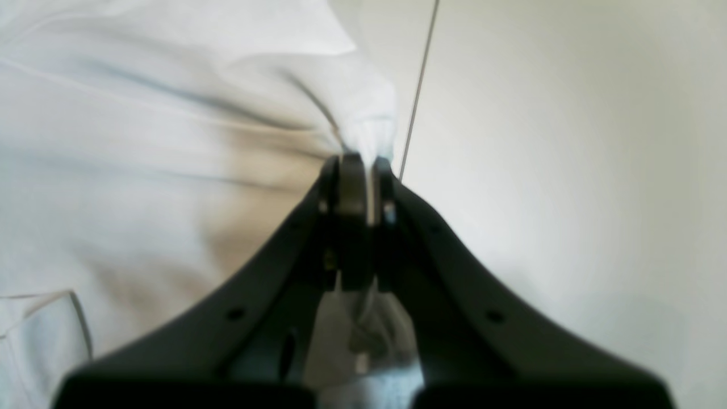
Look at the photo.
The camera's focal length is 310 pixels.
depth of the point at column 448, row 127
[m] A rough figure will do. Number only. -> 0.14
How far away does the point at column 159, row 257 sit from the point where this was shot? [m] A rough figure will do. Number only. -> 0.13
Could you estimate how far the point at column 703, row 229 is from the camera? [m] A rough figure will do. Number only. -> 0.13
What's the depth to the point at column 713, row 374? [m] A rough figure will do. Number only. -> 0.13
